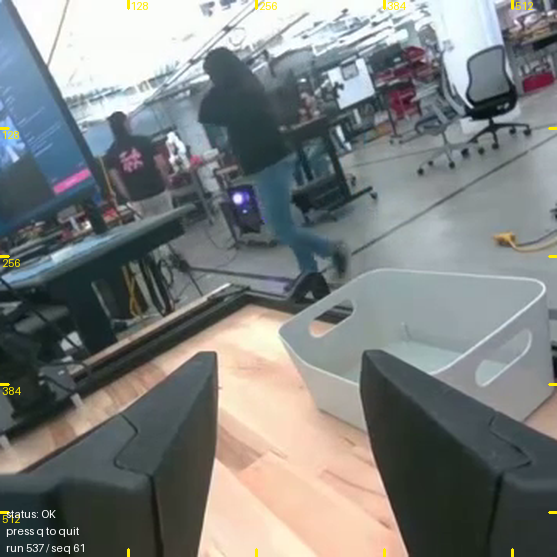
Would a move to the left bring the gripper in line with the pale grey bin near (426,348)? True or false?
False.
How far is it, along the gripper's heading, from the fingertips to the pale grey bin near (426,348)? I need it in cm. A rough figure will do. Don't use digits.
Thirty-four centimetres.
